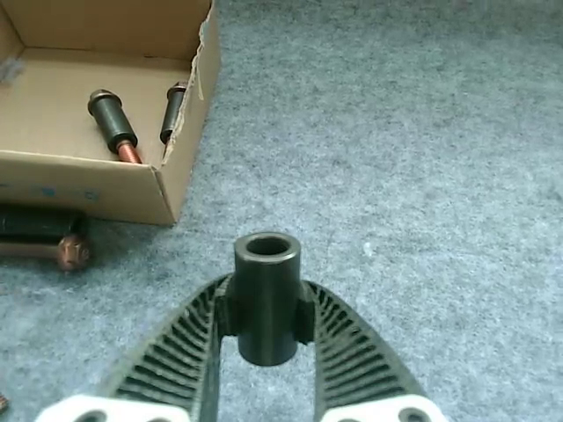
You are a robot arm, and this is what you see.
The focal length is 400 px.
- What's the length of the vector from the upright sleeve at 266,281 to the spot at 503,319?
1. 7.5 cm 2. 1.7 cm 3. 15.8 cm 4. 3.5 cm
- 3
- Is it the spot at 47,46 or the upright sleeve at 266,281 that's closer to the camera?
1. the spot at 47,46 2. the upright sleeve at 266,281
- 2
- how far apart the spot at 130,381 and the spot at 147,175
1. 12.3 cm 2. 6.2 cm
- 1
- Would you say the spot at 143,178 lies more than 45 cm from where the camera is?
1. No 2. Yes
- 1
